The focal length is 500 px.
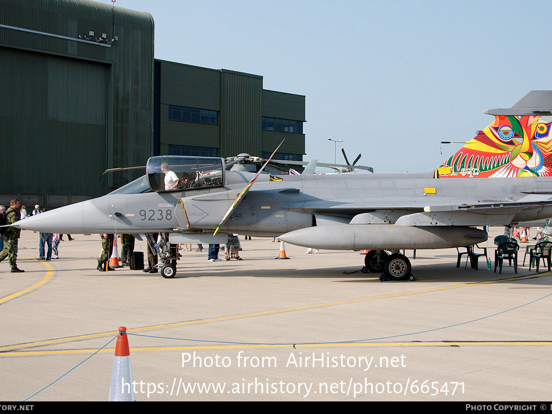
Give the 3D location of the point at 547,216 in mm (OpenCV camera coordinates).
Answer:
(7016, 232, 12624)

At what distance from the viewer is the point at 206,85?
51820 millimetres

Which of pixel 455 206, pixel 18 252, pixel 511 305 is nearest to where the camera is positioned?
pixel 511 305

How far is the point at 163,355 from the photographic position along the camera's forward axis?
5.51m

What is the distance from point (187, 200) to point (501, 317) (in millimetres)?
7420

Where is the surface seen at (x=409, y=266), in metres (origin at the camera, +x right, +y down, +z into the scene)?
(3.24, 1.44, 12.00)

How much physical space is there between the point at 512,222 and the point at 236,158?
15095mm

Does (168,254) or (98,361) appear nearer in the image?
(98,361)

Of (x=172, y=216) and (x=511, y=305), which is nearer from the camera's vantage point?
(x=511, y=305)

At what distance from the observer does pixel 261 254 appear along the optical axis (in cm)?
2033

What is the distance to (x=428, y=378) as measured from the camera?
462 cm

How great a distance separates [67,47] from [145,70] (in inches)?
269

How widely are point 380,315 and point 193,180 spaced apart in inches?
249

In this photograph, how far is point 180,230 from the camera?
12.4 meters

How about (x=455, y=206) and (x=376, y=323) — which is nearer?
(x=376, y=323)

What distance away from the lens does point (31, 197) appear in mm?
43781

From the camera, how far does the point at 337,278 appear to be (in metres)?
12.6

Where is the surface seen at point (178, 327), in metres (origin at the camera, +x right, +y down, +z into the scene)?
(-1.34, 1.66, 6.92)

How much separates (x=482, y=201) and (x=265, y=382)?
31.9ft

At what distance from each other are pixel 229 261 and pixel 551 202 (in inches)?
397

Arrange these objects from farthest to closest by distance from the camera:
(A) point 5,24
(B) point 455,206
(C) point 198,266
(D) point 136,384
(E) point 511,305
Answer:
(A) point 5,24
(C) point 198,266
(B) point 455,206
(E) point 511,305
(D) point 136,384

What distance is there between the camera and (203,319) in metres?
7.48

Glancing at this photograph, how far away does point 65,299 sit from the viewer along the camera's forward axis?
372 inches
